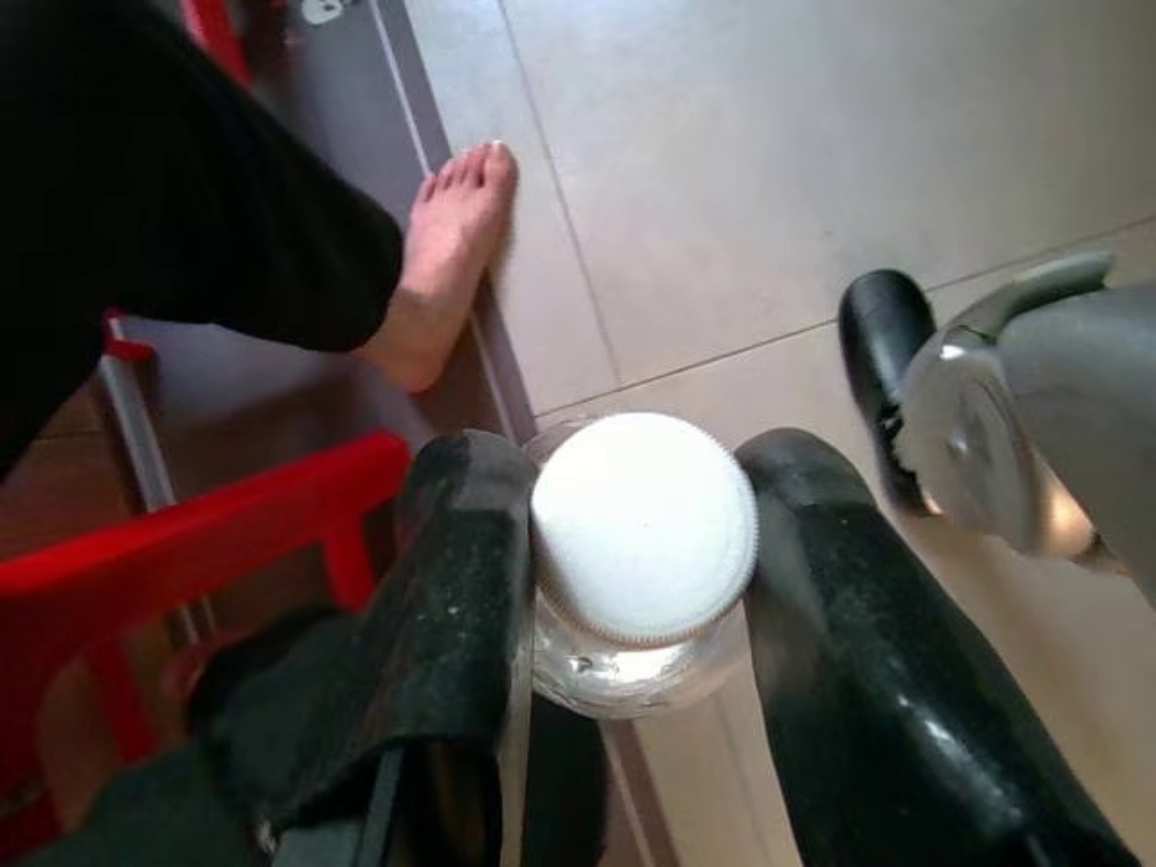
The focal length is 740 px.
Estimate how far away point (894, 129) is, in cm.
59.2
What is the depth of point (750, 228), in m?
0.623
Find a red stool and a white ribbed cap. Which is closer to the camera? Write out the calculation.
Red stool: pixel (74, 595), depth ~ 43.0 cm
White ribbed cap: pixel (643, 504), depth ~ 8.3 cm
Compare the depths: 8.3 < 43.0
Closer to the camera: white ribbed cap
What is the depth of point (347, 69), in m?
0.710
